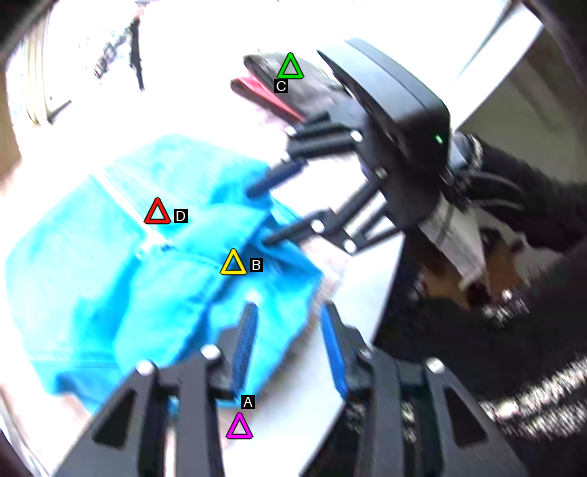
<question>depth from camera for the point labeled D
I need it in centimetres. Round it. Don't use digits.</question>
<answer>Nineteen centimetres</answer>
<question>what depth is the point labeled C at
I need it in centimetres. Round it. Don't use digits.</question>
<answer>Thirty-eight centimetres</answer>
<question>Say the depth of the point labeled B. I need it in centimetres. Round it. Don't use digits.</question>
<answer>Twenty centimetres</answer>
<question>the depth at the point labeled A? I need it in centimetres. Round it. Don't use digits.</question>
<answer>Sixteen centimetres</answer>
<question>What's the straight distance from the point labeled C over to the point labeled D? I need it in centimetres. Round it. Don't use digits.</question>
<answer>Forty-four centimetres</answer>
